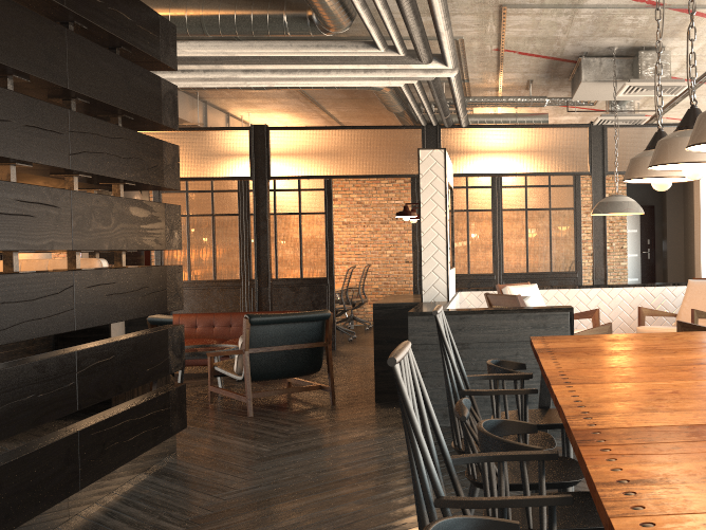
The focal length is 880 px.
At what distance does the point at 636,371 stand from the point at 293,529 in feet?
6.10

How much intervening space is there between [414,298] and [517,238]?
12.3 ft

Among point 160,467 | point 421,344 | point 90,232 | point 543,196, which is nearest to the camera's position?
point 90,232

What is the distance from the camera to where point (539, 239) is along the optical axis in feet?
37.1

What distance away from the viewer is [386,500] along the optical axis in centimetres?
453

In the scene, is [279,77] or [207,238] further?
[207,238]

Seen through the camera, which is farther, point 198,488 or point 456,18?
point 456,18

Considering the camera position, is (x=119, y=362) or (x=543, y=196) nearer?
(x=119, y=362)

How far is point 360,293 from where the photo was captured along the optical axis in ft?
50.6

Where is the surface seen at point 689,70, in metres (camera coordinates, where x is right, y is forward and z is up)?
(1.26, 3.15, 0.74)

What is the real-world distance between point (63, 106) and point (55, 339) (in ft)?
4.01

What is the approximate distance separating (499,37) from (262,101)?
14.0 ft

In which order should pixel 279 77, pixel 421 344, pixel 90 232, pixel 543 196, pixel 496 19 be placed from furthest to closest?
pixel 543 196 → pixel 279 77 → pixel 496 19 → pixel 421 344 → pixel 90 232

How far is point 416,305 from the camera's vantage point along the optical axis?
24.5 feet

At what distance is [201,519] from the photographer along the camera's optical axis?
14.7 ft

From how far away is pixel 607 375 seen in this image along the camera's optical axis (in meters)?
3.09

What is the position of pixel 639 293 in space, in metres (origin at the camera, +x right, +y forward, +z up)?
(3.15, 9.37, -0.32)

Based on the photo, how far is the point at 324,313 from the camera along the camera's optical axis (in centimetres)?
747

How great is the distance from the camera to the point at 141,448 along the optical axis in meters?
5.43

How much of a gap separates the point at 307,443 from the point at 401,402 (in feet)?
13.7

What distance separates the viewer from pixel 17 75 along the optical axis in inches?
172

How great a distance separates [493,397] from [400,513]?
29.6 inches

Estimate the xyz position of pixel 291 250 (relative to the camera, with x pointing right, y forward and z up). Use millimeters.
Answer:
(-735, 11804, 188)
